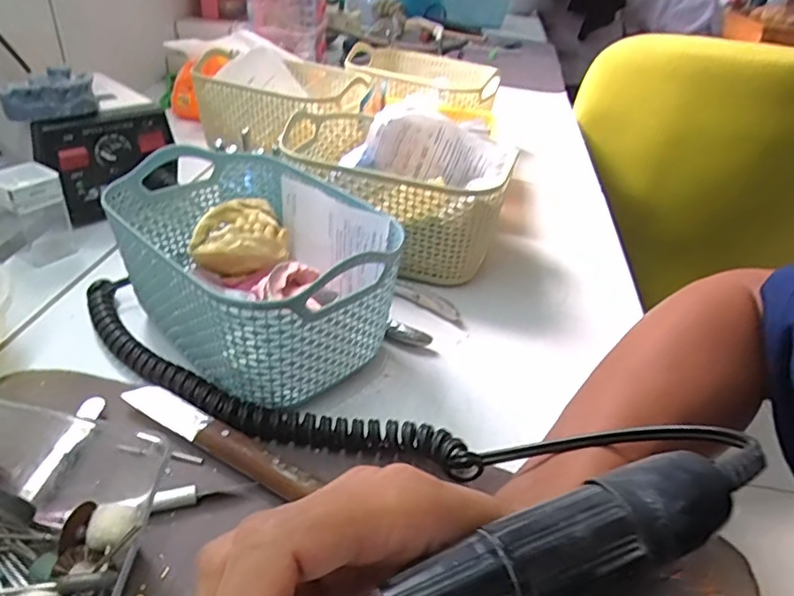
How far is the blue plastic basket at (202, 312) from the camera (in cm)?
34.2
